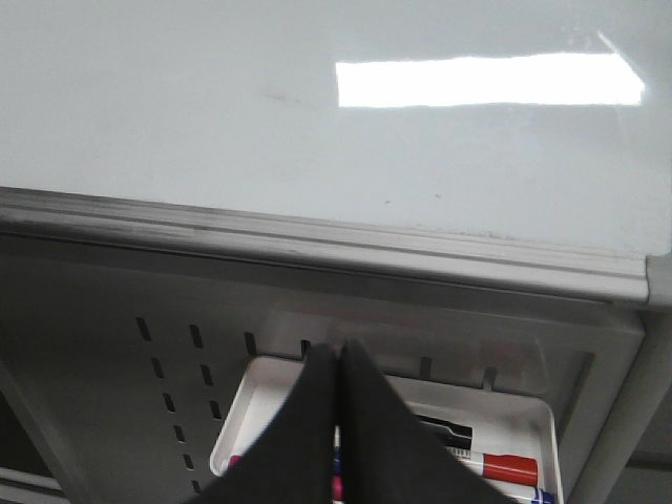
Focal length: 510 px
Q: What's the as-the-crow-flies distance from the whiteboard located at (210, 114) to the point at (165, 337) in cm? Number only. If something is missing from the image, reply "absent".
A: 18.4
